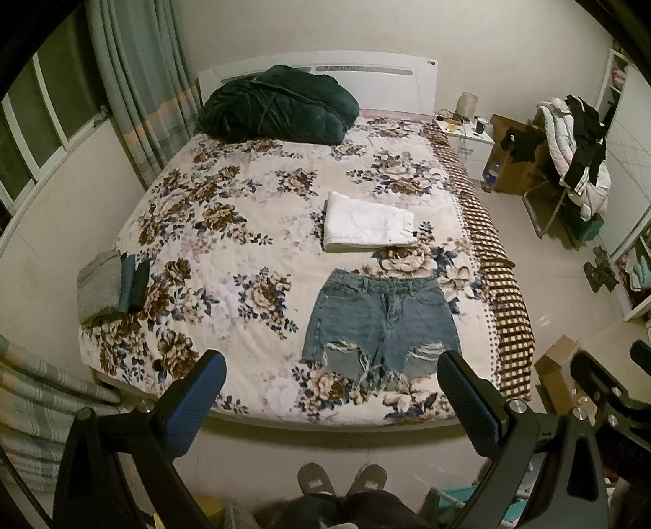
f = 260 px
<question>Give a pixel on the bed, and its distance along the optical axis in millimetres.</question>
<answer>(253, 415), 633 millimetres</answer>
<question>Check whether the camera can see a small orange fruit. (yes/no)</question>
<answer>no</answer>
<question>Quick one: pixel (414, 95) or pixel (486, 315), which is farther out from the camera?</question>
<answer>pixel (414, 95)</answer>
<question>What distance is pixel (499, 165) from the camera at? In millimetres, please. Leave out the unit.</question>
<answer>1667</answer>
